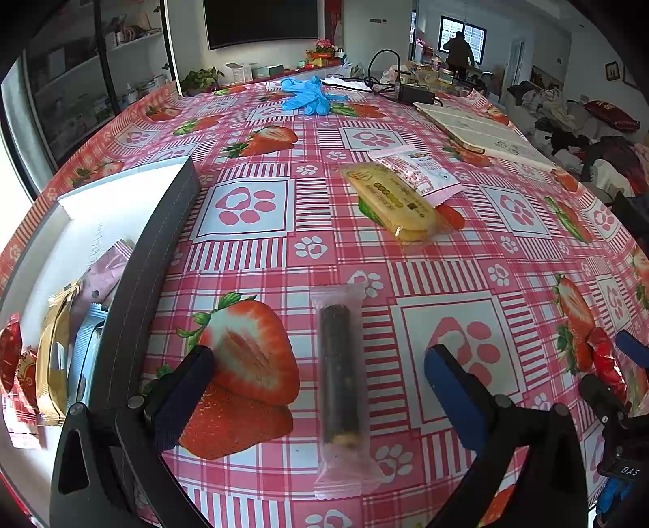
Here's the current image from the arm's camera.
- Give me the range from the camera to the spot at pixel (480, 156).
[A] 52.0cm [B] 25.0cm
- B
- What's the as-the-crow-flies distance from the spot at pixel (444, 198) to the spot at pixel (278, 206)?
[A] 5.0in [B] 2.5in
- A
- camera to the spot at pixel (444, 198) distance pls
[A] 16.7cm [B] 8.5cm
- A
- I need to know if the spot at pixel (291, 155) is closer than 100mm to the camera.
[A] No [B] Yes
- A
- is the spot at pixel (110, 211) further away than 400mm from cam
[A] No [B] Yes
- A
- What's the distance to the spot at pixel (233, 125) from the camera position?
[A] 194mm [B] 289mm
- B
